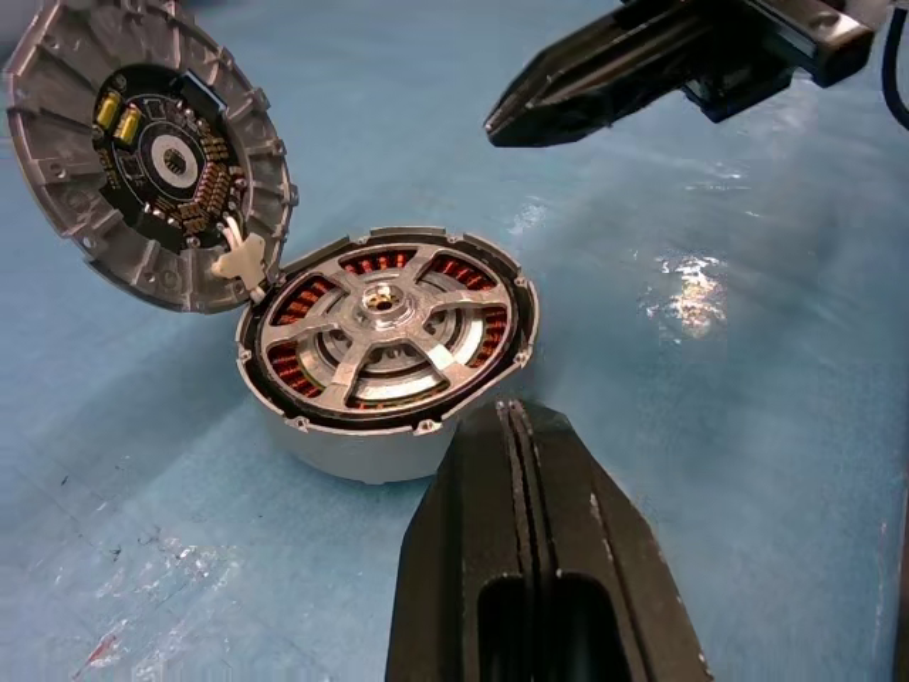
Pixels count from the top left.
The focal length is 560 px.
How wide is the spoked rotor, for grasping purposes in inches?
3.0
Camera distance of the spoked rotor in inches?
6.4
